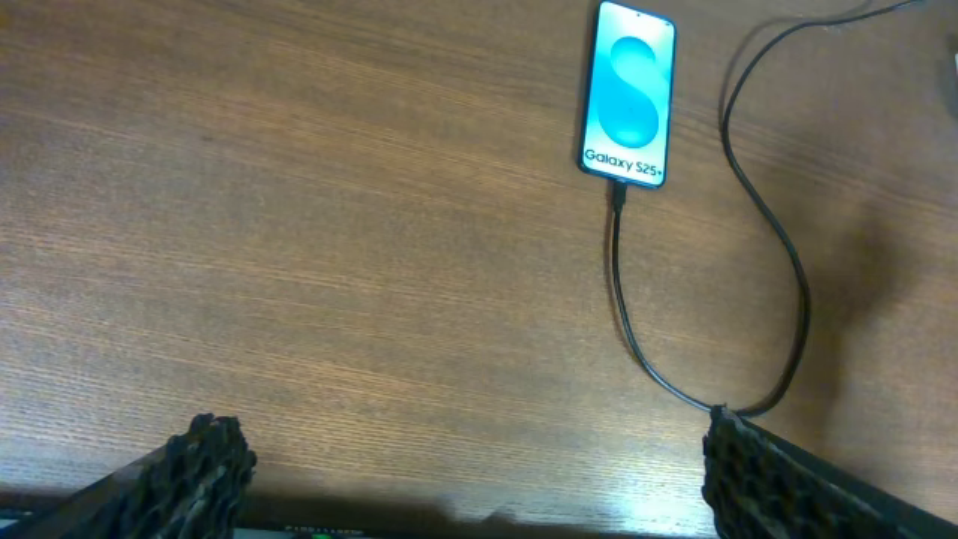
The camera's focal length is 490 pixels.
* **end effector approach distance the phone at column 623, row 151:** 32.3 cm.
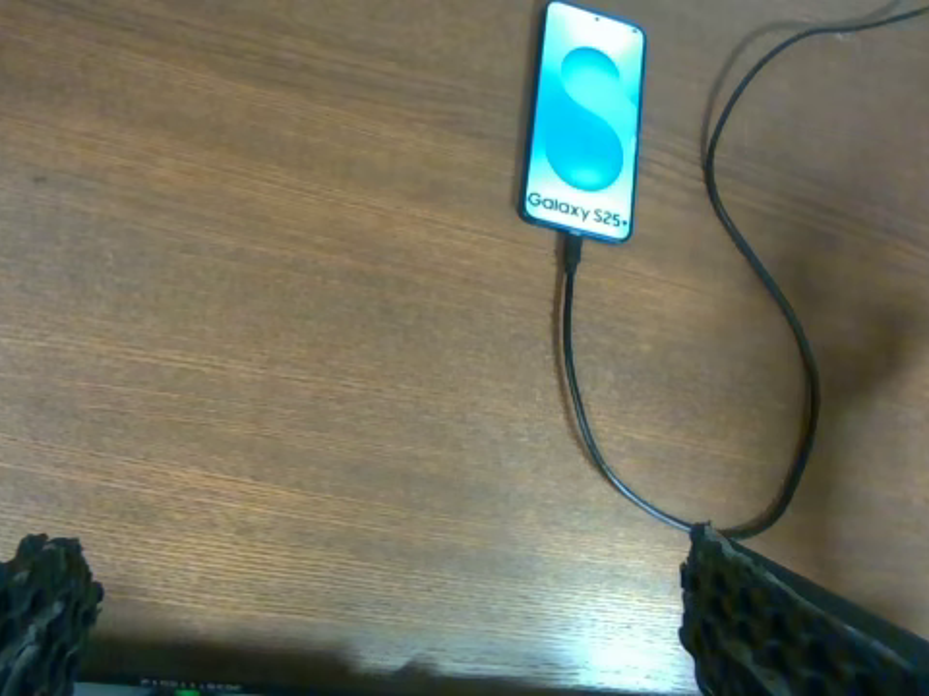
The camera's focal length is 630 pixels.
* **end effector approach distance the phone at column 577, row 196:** 32.3 cm.
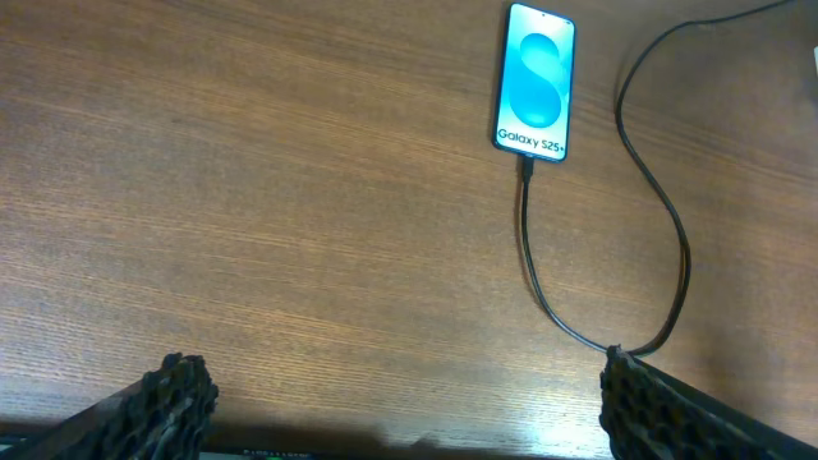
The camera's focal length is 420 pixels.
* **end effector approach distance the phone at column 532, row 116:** 33.3 cm.
